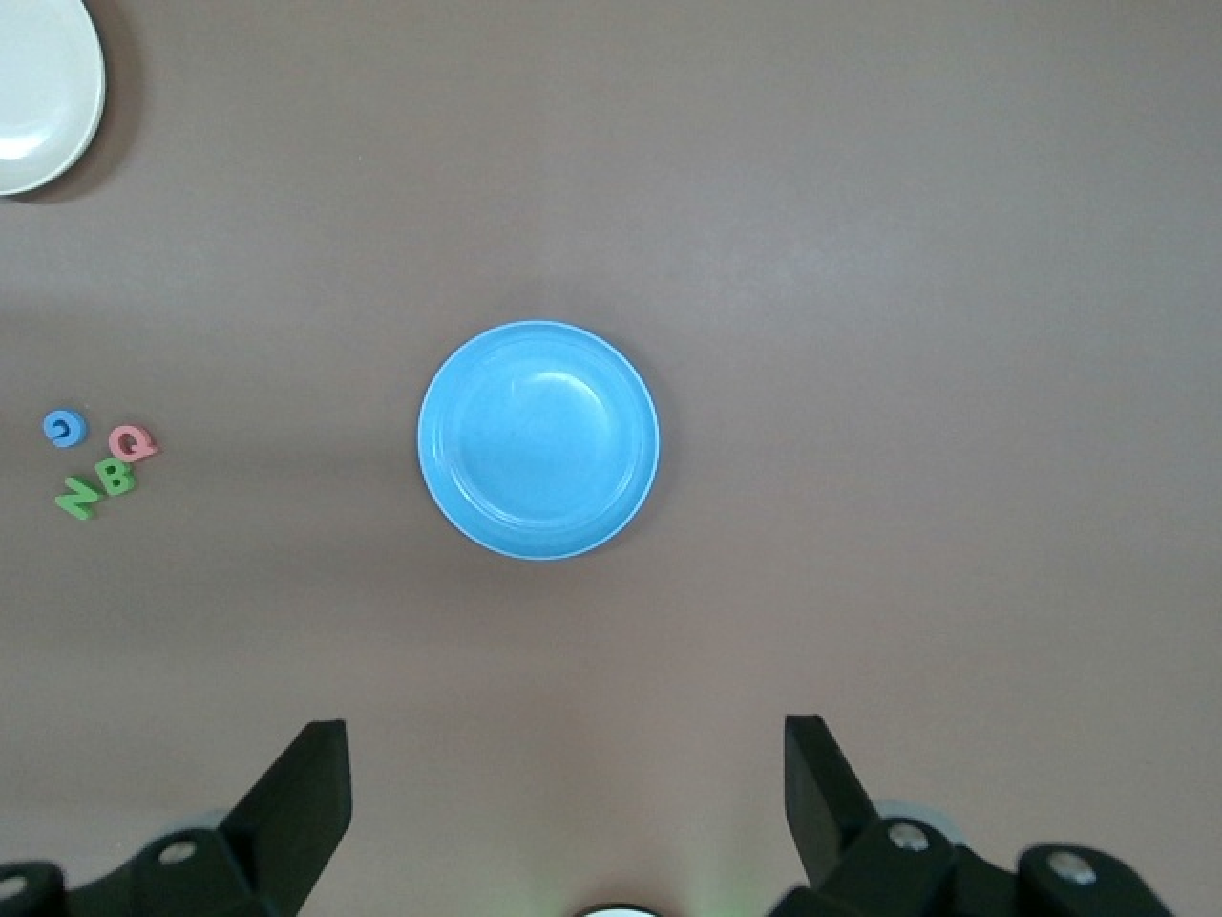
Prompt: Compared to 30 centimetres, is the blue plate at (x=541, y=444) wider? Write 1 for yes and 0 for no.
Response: 0

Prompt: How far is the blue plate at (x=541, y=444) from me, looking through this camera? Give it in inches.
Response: ~24.5 inches

